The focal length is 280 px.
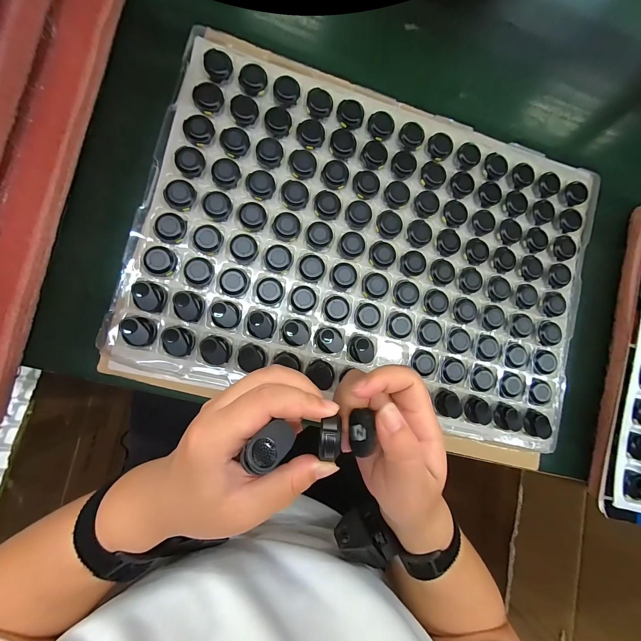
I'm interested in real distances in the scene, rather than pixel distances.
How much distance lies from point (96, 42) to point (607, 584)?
121.4 cm

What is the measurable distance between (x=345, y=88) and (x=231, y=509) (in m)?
0.407

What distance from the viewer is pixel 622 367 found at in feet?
1.095

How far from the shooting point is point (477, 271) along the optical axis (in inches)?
12.96

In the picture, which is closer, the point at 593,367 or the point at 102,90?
the point at 102,90

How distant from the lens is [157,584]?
0.191m

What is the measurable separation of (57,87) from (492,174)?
1.481 ft

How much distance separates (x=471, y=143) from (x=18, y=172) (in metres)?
0.453

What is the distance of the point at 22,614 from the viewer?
0.180 metres

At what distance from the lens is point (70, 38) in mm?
242

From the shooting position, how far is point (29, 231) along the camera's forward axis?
251mm

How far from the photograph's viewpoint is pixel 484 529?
45.9 cm

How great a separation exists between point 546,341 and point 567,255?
0.113m

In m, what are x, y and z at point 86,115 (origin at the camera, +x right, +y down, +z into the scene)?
(-0.231, -0.203, 0.273)

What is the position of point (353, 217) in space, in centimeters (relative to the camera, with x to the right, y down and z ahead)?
(3.7, -11.5, 30.7)

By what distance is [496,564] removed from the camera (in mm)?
434

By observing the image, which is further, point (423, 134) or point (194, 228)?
point (423, 134)

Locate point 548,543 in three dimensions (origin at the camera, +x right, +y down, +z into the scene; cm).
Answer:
(57.2, 56.1, 69.4)

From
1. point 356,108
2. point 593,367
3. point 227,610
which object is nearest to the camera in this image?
point 227,610

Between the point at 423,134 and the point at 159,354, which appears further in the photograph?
the point at 423,134

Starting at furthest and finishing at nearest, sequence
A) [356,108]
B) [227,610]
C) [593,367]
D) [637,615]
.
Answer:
[637,615] → [593,367] → [356,108] → [227,610]

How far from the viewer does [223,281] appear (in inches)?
11.22

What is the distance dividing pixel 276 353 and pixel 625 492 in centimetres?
42.0
